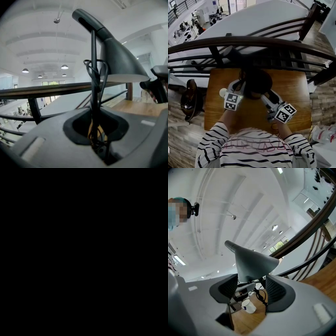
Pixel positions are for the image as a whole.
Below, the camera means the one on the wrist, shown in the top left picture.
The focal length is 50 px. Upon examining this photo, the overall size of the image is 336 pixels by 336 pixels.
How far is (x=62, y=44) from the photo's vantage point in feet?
9.53

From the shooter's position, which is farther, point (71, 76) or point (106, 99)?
point (71, 76)

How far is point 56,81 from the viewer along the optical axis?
21.517ft

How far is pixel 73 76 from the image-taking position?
7.04m

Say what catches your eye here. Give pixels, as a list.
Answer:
- lamp (119, 62)

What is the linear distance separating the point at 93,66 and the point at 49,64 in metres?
6.33

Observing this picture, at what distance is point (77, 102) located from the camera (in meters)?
2.02

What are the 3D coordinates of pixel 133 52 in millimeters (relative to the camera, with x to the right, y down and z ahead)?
(3050, -2081, 1838)

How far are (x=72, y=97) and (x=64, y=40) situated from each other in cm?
362.1

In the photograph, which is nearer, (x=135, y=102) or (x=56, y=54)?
(x=135, y=102)

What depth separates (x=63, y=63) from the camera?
17.179 ft

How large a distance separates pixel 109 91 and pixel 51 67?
6.96 m

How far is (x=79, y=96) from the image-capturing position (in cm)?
216.0

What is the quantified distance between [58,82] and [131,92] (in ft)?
24.72

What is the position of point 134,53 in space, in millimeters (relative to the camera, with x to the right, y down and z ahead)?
(3079, -1986, 1833)

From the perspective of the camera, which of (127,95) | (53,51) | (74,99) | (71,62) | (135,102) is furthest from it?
(71,62)

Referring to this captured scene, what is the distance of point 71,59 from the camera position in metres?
4.86

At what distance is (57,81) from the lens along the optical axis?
659.6 cm
